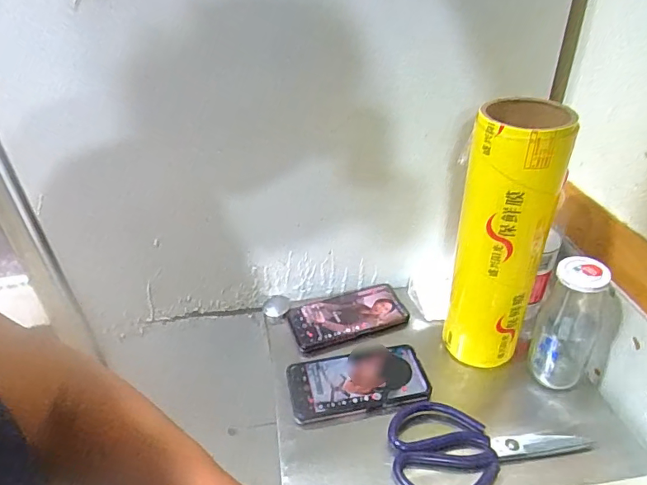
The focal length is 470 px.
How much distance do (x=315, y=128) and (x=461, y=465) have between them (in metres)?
0.397

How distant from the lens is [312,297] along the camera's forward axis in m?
0.705

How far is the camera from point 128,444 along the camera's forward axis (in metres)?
0.302

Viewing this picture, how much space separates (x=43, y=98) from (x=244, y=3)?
9.15 inches

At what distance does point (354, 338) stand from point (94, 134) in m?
0.402

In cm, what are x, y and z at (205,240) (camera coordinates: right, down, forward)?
(-15.8, -0.3, 62.3)

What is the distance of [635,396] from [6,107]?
732 mm

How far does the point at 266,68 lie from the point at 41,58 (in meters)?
0.223

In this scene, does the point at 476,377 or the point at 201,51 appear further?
the point at 476,377

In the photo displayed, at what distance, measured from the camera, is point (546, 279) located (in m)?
0.596

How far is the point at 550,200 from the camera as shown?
0.439 metres

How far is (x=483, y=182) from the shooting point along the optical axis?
0.448 metres

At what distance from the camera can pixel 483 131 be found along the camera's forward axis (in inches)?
17.03

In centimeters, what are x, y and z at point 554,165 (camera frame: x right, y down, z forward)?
(20.5, -6.8, 41.4)

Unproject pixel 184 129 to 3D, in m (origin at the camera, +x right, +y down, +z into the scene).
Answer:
(-0.156, -0.127, 0.526)

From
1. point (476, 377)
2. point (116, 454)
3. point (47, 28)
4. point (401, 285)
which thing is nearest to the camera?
point (116, 454)

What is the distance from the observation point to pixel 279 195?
0.599 meters

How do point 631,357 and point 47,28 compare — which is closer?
point 47,28

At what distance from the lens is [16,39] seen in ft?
1.484

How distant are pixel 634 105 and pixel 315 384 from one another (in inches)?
18.37

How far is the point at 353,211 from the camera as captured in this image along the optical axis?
2.101 ft

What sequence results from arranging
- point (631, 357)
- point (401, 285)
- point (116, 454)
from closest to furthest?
point (116, 454) → point (631, 357) → point (401, 285)

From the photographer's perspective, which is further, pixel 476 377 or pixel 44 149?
pixel 476 377
